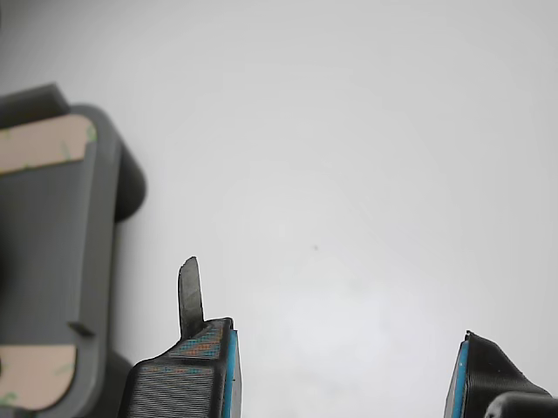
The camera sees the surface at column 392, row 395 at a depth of 26.9 centimeters.
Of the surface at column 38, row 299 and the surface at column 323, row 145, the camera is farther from the surface at column 323, row 145.
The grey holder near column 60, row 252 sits 26.5 centimeters from the camera.
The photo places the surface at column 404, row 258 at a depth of 29.8 centimeters.
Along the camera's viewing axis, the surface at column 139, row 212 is 32.9 centimeters out.
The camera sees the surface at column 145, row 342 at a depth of 29.6 centimeters.
